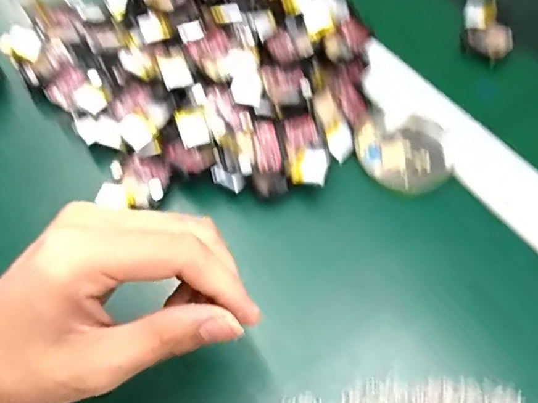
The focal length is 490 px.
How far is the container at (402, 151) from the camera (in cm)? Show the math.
Endpoints: (355, 153), (450, 153)
Physical size ≈ 6.6 cm
Size in the image = 450 - 355 = 95 px
Depth = focal length × physical size / size in the image = 490 × 6.6 / 95 = 34.0 cm
